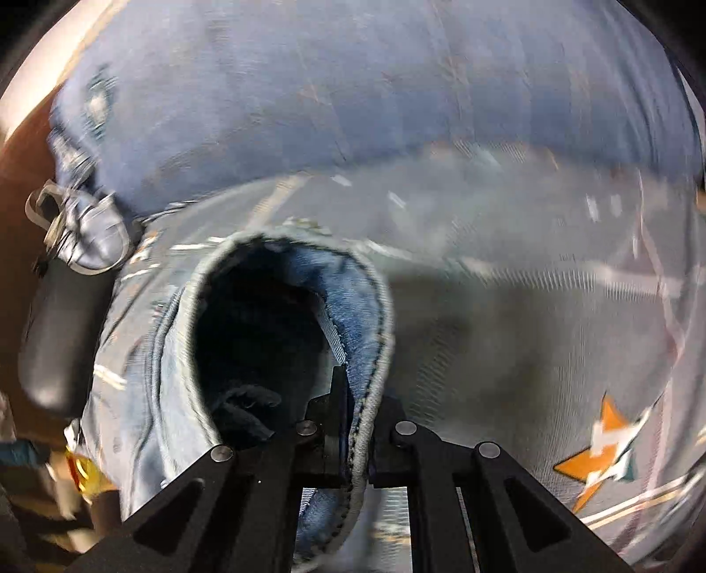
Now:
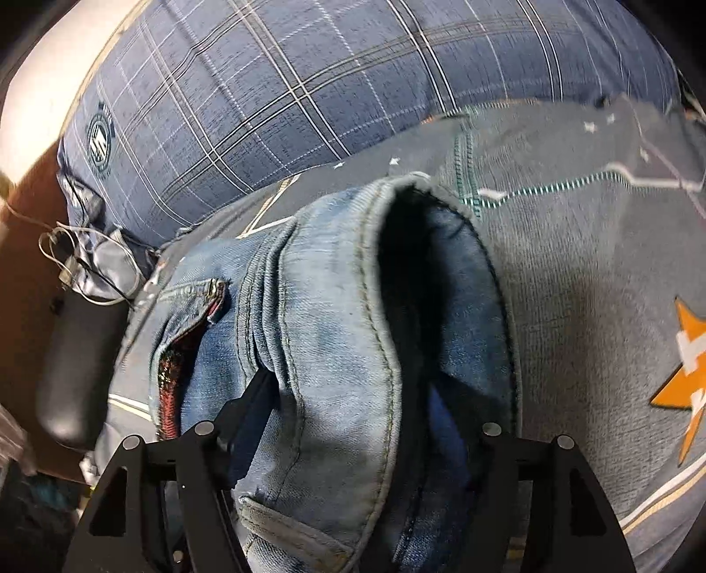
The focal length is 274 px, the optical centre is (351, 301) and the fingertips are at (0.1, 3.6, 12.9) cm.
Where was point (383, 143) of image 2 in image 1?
[387, 167]
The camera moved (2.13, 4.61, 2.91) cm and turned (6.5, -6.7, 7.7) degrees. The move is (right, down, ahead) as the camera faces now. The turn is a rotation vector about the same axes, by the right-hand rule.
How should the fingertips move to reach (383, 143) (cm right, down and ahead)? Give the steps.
In image 1: (387, 167)
Lens distortion: too large to triangulate
Estimated depth ≈ 25.0 cm
Right of the camera ≈ 3.4 cm
Down from the camera ≈ -16.5 cm
From the fingertips = (right, down, depth) − fingertips = (3.4, -16.5, 25.0) − (0.1, 3.6, 12.9) = (3.3, -20.1, 12.1) cm
Between the fingers? no
